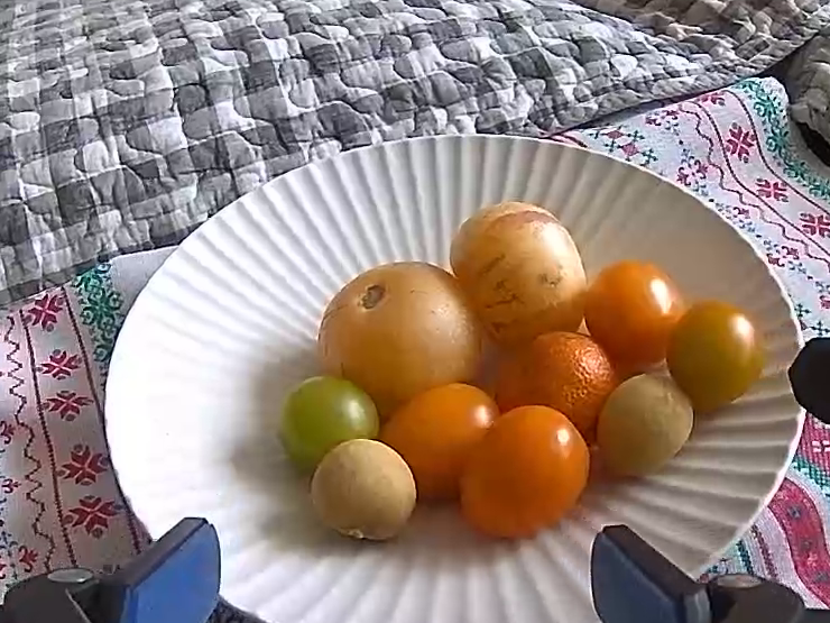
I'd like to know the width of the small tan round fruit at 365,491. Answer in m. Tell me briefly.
About 0.027 m across.
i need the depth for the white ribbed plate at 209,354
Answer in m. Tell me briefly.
Looks like 0.270 m.
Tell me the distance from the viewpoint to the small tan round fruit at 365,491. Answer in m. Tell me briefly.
I'd say 0.213 m.
